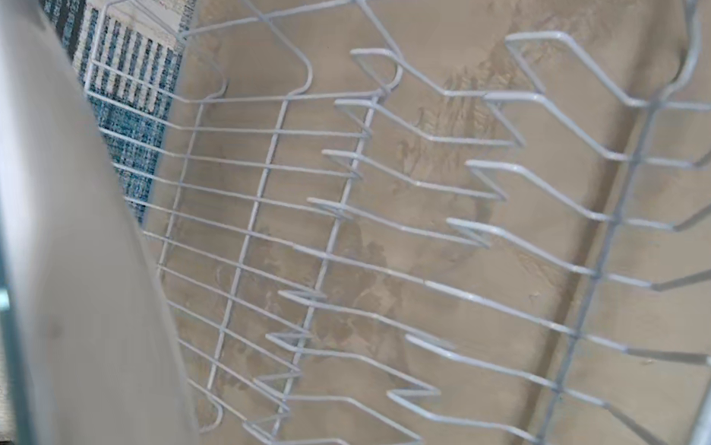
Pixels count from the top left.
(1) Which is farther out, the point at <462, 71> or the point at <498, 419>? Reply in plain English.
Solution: Comparing the point at <462, 71> with the point at <498, 419>, the object at greater depth is the point at <462, 71>.
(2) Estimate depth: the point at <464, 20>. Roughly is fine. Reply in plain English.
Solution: The point at <464, 20> appears at a camera distance of 15 in.
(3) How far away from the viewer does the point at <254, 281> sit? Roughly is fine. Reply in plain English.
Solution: The point at <254, 281> is at a depth of 17 in.
